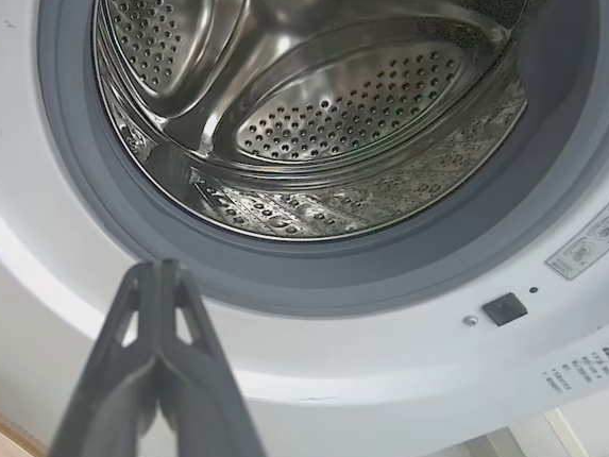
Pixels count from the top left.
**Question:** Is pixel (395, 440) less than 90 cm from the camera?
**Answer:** yes

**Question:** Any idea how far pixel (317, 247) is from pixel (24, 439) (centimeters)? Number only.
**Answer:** 29.2

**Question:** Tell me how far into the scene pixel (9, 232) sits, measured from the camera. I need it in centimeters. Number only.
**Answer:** 36.1

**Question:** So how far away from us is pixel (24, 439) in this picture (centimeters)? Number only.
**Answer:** 38.6

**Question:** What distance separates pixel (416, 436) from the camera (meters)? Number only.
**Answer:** 0.463

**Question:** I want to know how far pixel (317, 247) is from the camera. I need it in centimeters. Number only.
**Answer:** 45.8

